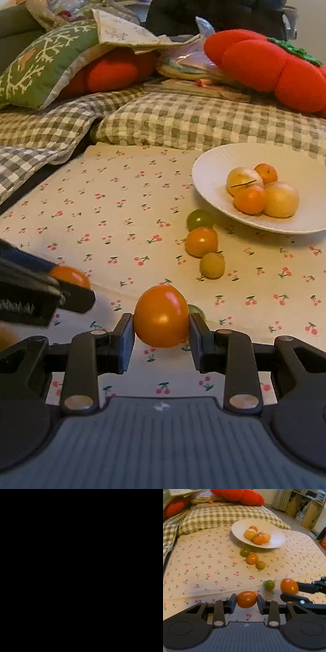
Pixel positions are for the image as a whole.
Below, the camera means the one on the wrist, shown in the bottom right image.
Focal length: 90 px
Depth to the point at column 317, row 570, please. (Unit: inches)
12.7 inches
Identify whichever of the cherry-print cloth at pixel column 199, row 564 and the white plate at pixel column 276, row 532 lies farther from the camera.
the white plate
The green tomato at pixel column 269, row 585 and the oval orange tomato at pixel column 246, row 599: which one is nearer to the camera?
the oval orange tomato
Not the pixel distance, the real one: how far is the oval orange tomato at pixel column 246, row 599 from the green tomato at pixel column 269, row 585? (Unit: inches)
4.4 inches
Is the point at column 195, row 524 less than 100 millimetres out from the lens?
no
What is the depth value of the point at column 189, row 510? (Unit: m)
0.468 metres
